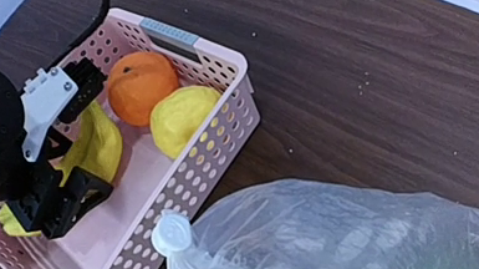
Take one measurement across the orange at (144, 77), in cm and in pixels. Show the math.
Actual size ~ 7.4 cm
Edge pixels: (116, 114), (162, 55)
Size in the image = sqrt((162 - 116)**2 + (114 - 55)**2) = 75 px
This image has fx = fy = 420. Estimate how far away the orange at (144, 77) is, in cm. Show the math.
Depth = focal length * actual size / size in the image = 420 * 7.4 / 75 = 41.4 cm
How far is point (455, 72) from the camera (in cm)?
38.6
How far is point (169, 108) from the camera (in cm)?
35.6
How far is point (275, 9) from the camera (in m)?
0.47
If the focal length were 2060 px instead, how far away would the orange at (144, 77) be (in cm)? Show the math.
Depth = focal length * actual size / size in the image = 2060 * 7.4 / 75 = 203.3 cm
